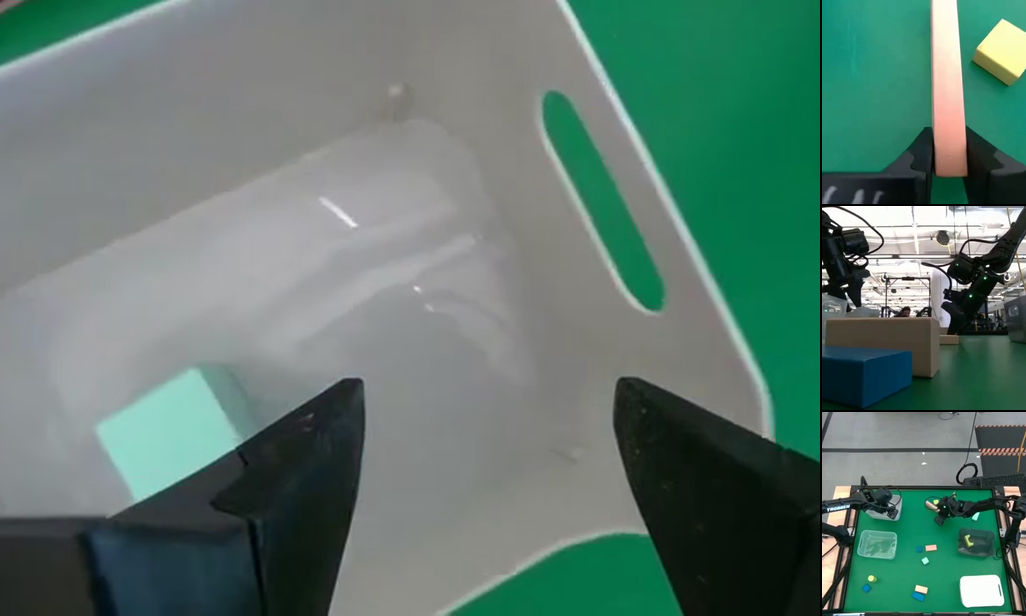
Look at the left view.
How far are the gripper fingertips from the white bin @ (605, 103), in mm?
67 millimetres

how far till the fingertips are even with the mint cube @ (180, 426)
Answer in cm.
2.9 centimetres

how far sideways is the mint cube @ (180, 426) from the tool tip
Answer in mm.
left 78 millimetres

